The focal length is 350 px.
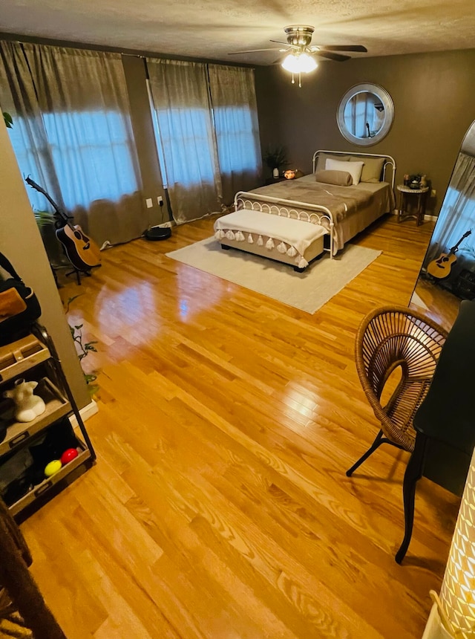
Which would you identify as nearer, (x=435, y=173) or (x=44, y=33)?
(x=44, y=33)

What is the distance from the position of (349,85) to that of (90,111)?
3539mm

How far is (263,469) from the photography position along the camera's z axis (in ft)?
5.85

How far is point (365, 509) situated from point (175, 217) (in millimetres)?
4622

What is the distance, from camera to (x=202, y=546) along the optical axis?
4.89 ft

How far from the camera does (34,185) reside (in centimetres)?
344

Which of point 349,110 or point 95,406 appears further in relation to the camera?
point 349,110

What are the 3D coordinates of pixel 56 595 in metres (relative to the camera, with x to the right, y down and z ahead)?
(-0.69, 1.06, 1.36)

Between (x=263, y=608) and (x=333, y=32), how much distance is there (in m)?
4.16

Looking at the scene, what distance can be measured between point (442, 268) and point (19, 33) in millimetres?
4086

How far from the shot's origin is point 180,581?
1380 millimetres

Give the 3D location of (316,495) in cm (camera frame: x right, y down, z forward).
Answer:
(37, 82, 165)

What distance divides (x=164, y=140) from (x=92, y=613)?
4.98 m

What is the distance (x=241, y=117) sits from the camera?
5695 millimetres

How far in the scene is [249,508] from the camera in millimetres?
1618

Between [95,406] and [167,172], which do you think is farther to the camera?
[167,172]

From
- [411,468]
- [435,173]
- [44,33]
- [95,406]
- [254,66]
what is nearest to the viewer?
[411,468]

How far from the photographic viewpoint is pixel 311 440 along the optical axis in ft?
6.30

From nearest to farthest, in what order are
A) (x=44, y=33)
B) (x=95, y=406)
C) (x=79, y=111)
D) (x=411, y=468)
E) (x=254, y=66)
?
(x=411, y=468), (x=95, y=406), (x=44, y=33), (x=79, y=111), (x=254, y=66)

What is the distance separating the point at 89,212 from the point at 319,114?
378cm

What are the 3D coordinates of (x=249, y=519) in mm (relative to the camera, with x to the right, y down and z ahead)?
(51, 889, 1575)

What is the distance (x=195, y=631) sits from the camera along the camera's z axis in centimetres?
125

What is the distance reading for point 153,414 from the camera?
84.0 inches
